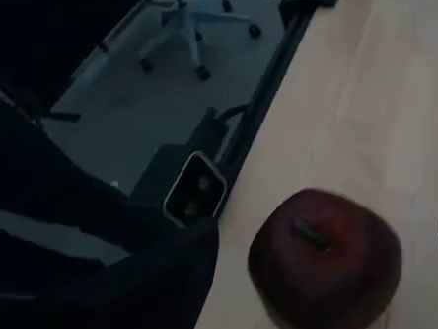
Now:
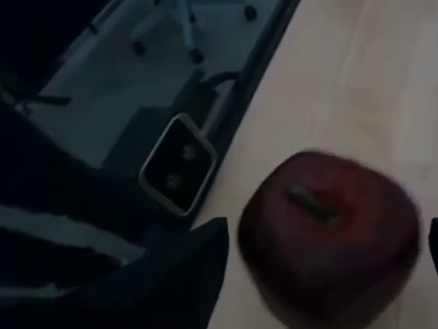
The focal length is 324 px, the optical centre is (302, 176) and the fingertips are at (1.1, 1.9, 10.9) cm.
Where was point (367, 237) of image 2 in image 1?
[355, 263]
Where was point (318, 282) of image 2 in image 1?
[315, 300]
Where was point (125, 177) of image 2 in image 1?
[149, 207]
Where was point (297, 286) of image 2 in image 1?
[298, 303]
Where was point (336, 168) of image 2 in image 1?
[332, 206]
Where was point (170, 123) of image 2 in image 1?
[188, 160]
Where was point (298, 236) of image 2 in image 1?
[299, 263]
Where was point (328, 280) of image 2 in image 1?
[322, 298]
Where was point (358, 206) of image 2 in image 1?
[348, 239]
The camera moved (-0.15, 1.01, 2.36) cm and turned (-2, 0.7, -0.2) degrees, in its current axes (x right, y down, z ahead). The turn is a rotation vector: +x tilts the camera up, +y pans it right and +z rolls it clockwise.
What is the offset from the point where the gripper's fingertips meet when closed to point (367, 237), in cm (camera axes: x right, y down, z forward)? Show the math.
Match in image 1: (355, 263)
Lens distortion: small
Without the rotation = (355, 263) rotated by (2, -0.7, 0.2) degrees = (350, 251)
Parallax in x = 350 - 367 = -17 px
Pixels from centre = 350 - 302 = 48 px
Depth = (focal length * move right - pixels from centre * move ahead) / parallax = (324 * (-0.15) - 48 * 2.36) / (-17) = (-48.6 - 113.28) / (-17) = -161.88 / (-17) = 9.5 cm
Right of the camera = (x - centre x) * depth / focal length = (367 - 302) * 9.5 / 324 = 1.9 cm
Down from the camera = (y - centre y) * depth / focal length = (237 - 176) * 9.5 / 324 = 1.8 cm
Offset = (right, down, depth) - fingertips = (1.9, 1.8, 9.5) - (1.1, 1.9, 10.9) = (0.8, -0.1, -1.4) cm
Is that point where the fingertips would close? yes
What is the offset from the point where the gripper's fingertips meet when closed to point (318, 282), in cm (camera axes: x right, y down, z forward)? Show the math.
Match in image 1: (315, 300)
Lens distortion: small
Without the rotation = (315, 300) rotated by (2, -0.7, 0.2) degrees = (310, 287)
Parallax in x = 310 - 318 = -8 px, too small to triangulate
Depth: about 9.2 cm
Right of the camera = (x - centre x) * depth / focal length = (318 - 302) * 9.2 / 324 = 0.5 cm
Down from the camera = (y - centre y) * depth / focal length = (282 - 176) * 9.2 / 324 = 3.0 cm
Offset = (right, down, depth) - fingertips = (0.5, 3.0, 9.2) - (1.1, 1.9, 10.9) = (-0.6, 1.1, -1.7) cm
Is that point where the fingertips would close? yes
